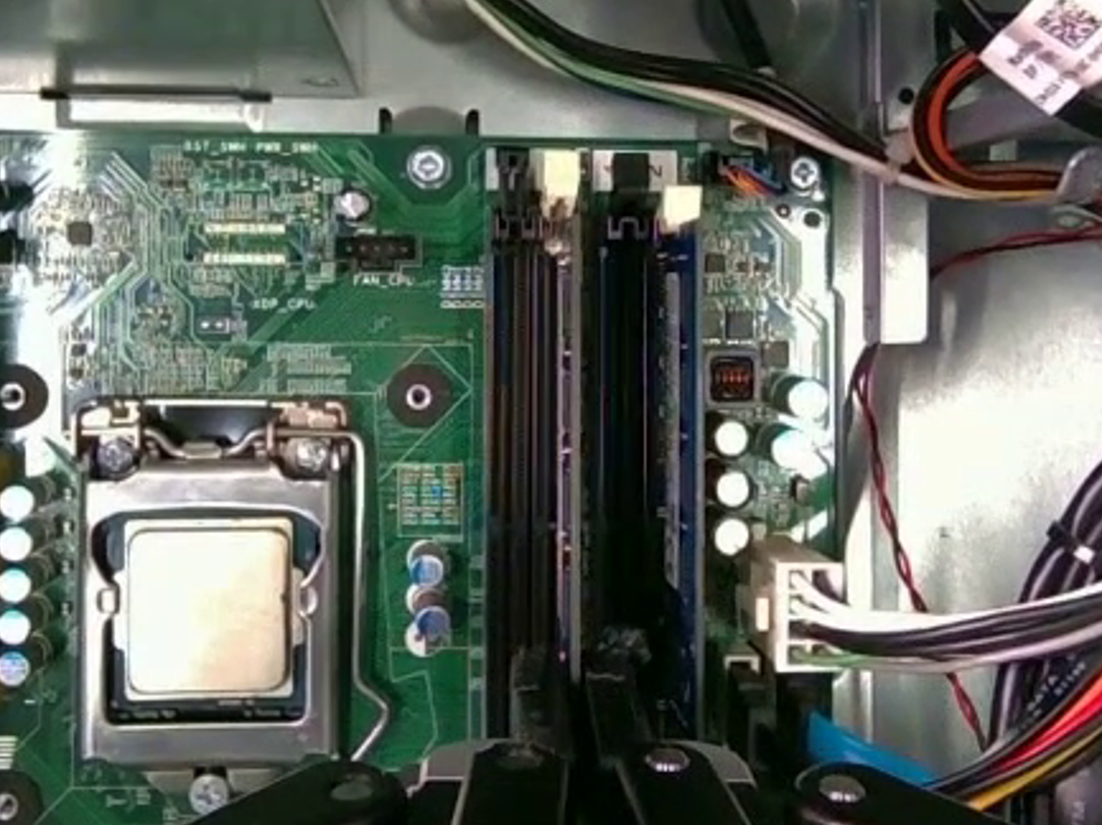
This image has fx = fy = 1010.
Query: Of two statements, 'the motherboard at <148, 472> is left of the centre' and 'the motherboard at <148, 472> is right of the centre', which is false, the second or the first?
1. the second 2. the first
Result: 1
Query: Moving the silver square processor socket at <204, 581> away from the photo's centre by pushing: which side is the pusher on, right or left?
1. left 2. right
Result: 2
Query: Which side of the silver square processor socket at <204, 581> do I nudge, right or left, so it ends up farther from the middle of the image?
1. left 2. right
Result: 2
